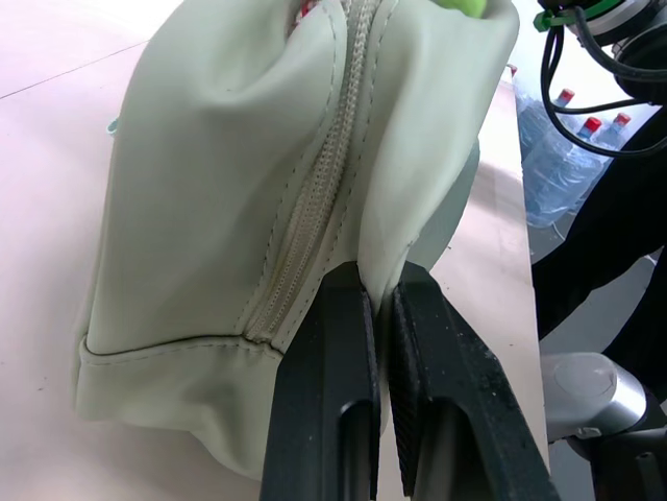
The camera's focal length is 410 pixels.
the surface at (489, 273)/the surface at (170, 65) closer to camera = surface at (170, 65)
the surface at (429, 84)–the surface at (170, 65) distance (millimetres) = 53
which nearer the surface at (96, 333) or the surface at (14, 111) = surface at (96, 333)
